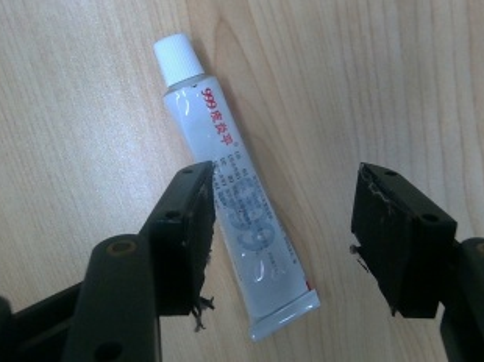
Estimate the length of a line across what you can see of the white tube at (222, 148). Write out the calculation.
True span ≈ 12.5 cm
Opposite edges: (180, 33), (287, 323)
Span in the image = √((287 − 180)² + (323 − 33)²) = 309 px
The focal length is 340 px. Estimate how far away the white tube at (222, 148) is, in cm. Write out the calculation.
Distance from the camera = focal length × true span ÷ span in the image = 340 × 12.5 ÷ 309 = 13.8 cm
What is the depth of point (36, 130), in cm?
13.8
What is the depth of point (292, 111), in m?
0.143
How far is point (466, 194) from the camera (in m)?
0.155
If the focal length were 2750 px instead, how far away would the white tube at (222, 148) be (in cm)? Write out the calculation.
Distance from the camera = focal length × true span ÷ span in the image = 2750 × 12.5 ÷ 309 = 111.2 cm
